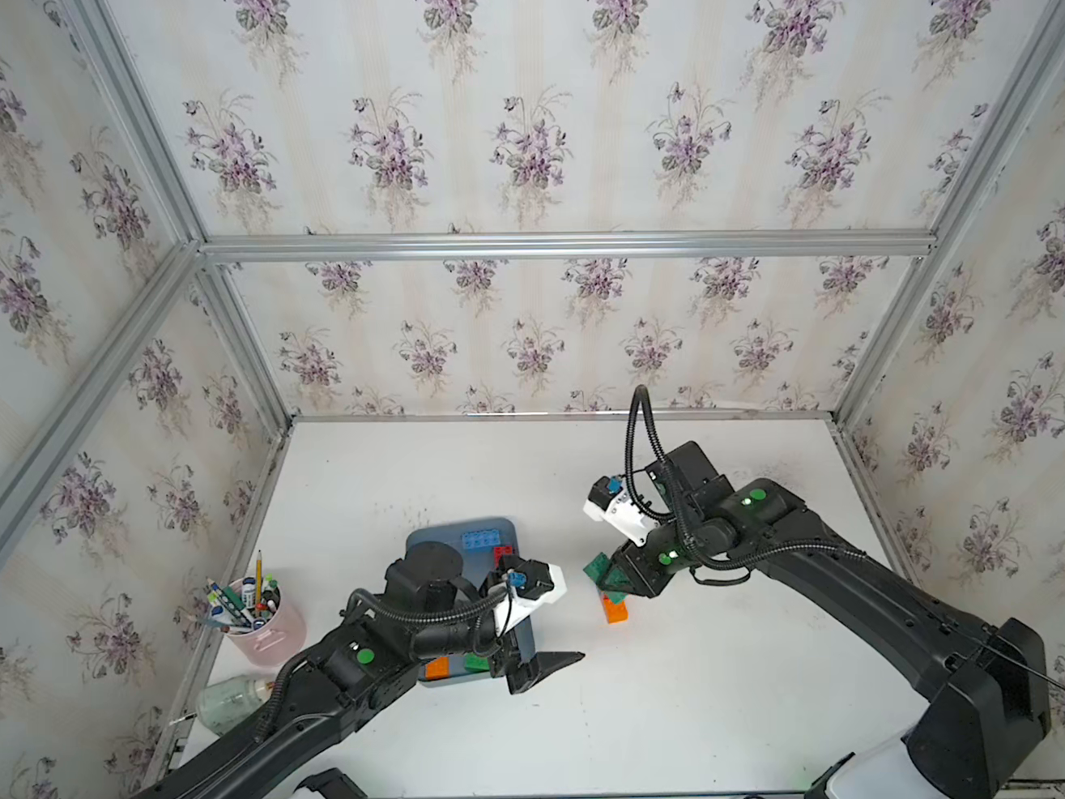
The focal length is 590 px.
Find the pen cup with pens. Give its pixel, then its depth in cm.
(260, 621), 82.1 cm
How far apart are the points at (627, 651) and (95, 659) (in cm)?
72.8
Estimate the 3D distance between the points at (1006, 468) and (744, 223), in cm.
55.0
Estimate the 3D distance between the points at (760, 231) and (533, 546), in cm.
65.8
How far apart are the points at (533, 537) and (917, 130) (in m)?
0.857
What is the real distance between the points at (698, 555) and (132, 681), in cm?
79.8
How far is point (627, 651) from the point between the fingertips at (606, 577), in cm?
19.8
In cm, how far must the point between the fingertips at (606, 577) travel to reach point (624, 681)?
20.1
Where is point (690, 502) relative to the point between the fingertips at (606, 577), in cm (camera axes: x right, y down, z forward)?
7.3, -10.8, -16.7
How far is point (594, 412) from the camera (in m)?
1.282
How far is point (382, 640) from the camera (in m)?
0.584
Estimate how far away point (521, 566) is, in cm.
67.6
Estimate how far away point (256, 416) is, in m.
1.205
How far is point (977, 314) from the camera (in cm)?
92.6
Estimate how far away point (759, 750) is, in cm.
82.8
